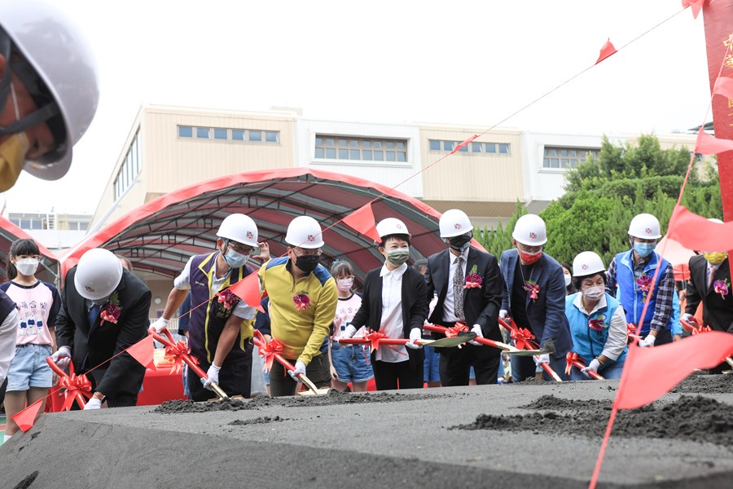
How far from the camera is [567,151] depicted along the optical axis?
1451 inches

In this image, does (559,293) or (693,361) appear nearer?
(693,361)

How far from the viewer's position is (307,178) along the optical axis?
12.4 metres

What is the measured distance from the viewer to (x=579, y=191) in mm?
22359

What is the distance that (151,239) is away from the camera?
802 inches

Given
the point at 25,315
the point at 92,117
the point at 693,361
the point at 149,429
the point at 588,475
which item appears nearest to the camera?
the point at 588,475

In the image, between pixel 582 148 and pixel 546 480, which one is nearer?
pixel 546 480

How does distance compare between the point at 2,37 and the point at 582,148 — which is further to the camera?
the point at 582,148

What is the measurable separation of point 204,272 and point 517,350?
2.20 m

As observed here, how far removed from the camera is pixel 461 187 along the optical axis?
34281 millimetres

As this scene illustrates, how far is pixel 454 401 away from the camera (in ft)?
11.1

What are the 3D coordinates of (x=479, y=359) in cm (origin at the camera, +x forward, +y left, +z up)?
(568, -81, -82)

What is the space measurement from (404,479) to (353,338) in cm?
426

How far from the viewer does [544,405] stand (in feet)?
9.18

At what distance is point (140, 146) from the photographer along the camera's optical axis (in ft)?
98.3

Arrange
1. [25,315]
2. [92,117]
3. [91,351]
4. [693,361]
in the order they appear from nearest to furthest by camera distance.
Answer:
[693,361], [92,117], [91,351], [25,315]

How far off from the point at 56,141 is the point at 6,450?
2.47 meters

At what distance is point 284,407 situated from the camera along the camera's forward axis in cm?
358

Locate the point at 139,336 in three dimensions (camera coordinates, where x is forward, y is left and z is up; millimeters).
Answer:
(5008, 1435, -580)

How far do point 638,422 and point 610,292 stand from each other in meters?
5.57

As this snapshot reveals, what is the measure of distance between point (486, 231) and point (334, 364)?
40.4 ft

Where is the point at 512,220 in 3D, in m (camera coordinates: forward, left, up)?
(18.56, -3.43, 0.56)

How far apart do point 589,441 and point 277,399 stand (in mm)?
2640
